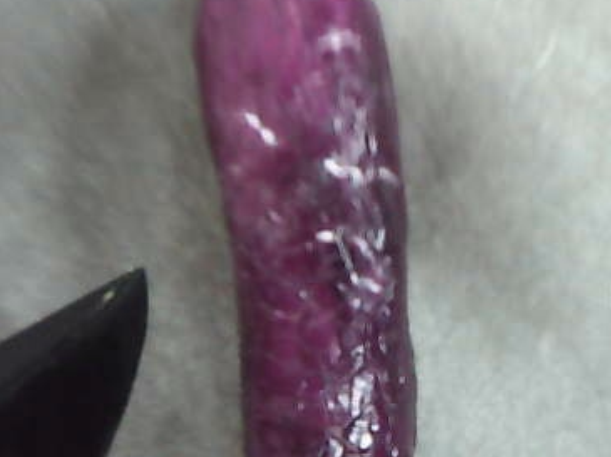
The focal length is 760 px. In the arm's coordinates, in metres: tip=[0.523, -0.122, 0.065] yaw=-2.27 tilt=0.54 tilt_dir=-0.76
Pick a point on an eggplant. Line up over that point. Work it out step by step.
Eggplant: pixel (322, 272)
Where the gripper would land: (382, 289)
Gap right in the image ≈ -0.011 m
Gap up in the image ≈ 0.004 m
Image right, in the arm's axes = (cos(yaw), sin(yaw)) = (cos(-2.27), sin(-2.27)) = (-0.644, -0.765)
Image up, in the arm's axes = (-sin(yaw), cos(yaw)) = (0.765, -0.644)
Move = gap right * image right + gap up * image up = -0.011 * (-0.644, -0.765) + 0.004 * (0.765, -0.644) = (0.010, 0.006) m
Target = tip + move = (0.523, -0.122) + (0.010, 0.006) = (0.533, -0.116) m
Length of the move = sqrt(0.010^2 + 0.006^2) = 0.012 m
Lined up before moving (within 0.02 m)? 0.012 < 0.02, so yes
